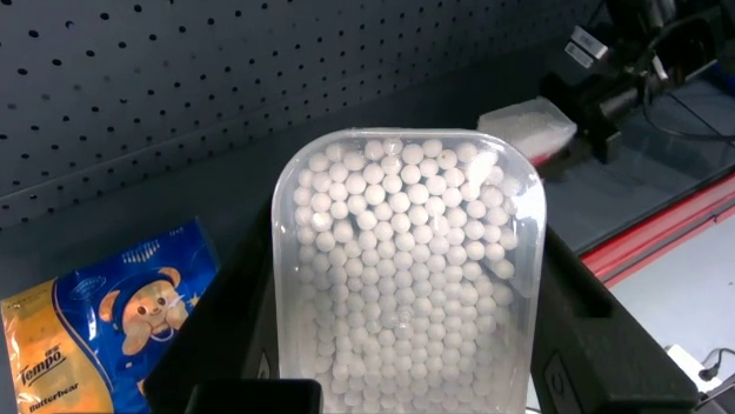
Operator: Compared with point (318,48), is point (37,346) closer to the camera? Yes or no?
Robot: Yes
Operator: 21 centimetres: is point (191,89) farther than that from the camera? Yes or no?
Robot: Yes
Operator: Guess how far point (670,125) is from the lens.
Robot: 50.0 centimetres
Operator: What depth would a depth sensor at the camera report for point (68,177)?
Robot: 38.7 centimetres
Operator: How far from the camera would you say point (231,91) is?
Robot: 39.7 centimetres
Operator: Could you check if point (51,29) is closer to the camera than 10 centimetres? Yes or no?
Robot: No
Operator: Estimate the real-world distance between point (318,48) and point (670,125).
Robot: 46.4 centimetres
